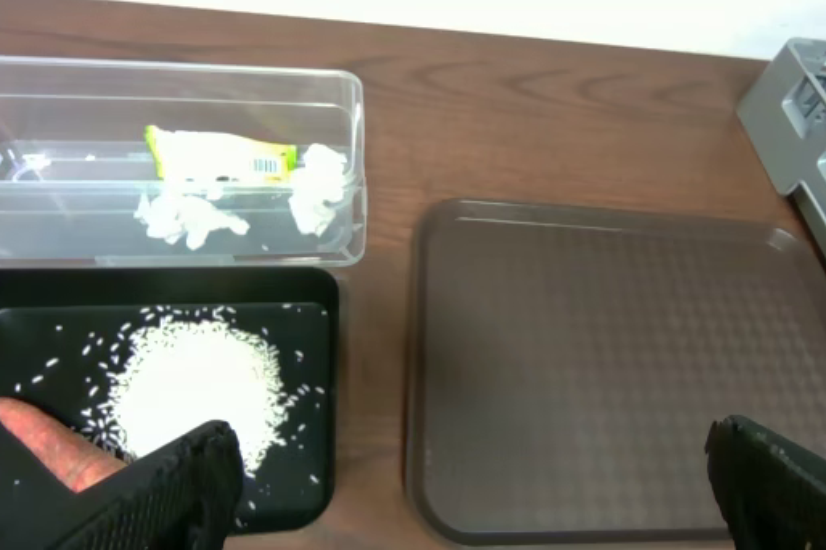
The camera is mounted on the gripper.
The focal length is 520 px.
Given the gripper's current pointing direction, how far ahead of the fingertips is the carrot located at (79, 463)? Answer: Around 16.5 centimeters to go.
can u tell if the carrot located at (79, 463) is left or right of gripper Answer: Left!
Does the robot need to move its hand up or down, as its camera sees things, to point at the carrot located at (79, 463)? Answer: Down.
